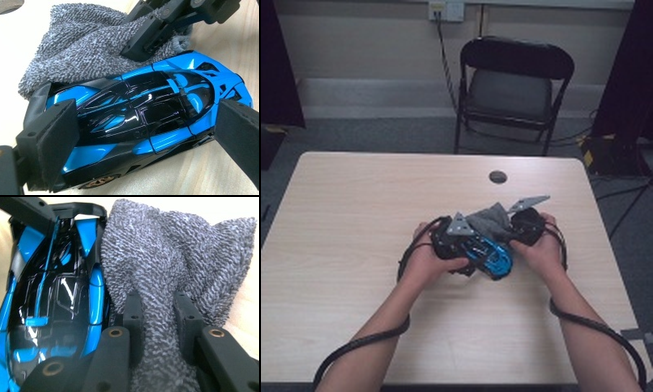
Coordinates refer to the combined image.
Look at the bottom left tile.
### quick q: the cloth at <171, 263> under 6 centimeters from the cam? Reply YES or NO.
NO

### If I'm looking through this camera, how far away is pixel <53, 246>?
11.5 centimeters

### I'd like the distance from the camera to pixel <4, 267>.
15.0 centimeters

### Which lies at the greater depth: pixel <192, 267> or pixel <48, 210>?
Pixel <48, 210>

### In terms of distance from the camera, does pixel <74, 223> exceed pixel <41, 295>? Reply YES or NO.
YES

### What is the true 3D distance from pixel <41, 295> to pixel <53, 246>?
3.7 centimeters

